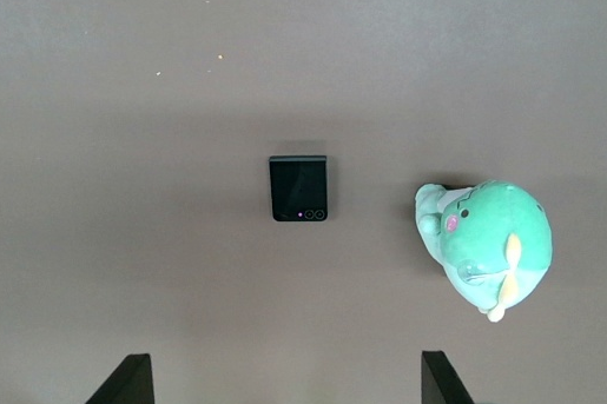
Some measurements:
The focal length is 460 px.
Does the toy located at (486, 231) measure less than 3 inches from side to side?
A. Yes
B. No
B.
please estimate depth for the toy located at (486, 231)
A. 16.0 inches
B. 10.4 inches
A.
